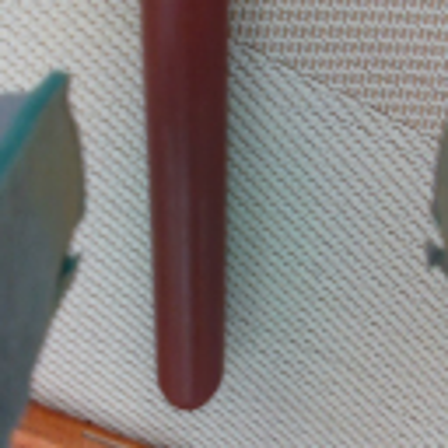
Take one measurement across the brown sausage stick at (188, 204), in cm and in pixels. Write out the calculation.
Physical size ≈ 1.8 cm
Opposite edges: (152, 204), (222, 204)
Size in the image = 222 - 152 = 70 px
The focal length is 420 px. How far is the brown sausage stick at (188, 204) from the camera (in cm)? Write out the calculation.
Distance from the camera = focal length · physical size / size in the image = 420 · 1.8 / 70 = 10.8 cm
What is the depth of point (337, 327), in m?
0.13
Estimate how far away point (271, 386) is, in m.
0.14
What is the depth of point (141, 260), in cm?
13.6
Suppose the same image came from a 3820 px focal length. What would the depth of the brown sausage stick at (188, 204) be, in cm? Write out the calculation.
Distance from the camera = focal length · physical size / size in the image = 3820 · 1.8 / 70 = 98.2 cm
